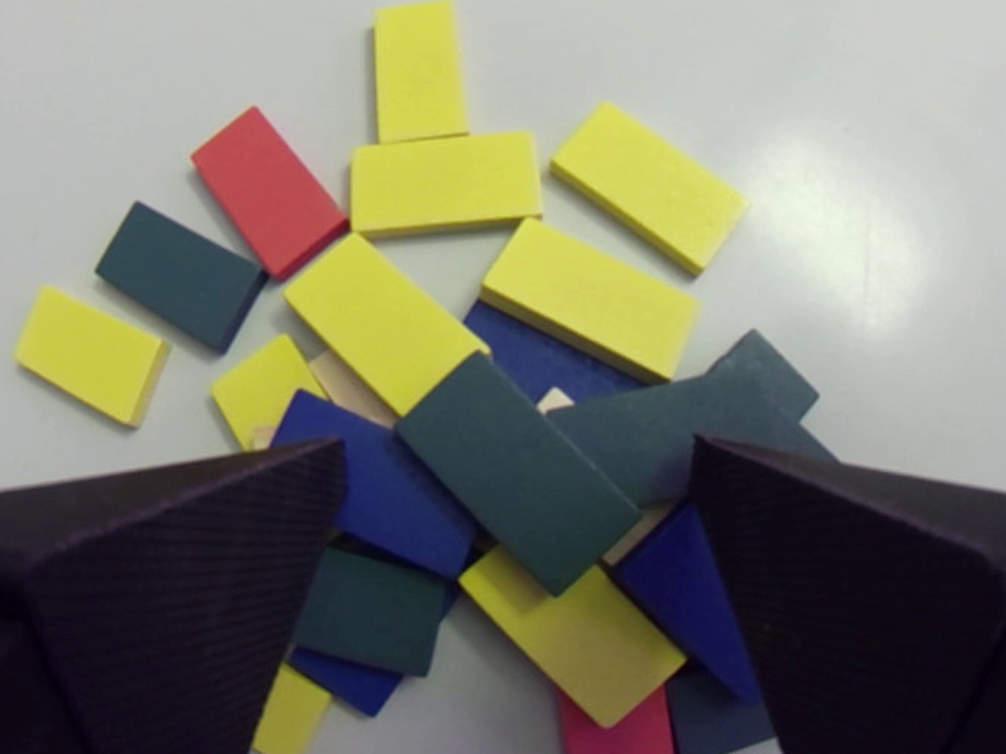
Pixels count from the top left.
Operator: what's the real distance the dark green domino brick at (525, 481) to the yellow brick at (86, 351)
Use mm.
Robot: 107 millimetres or so.
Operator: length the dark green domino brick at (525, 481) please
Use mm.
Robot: close to 41 millimetres
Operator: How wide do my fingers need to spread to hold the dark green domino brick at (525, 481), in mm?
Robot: The dark green domino brick at (525, 481): about 21 millimetres.
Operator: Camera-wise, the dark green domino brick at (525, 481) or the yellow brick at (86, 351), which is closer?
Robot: That would be the dark green domino brick.
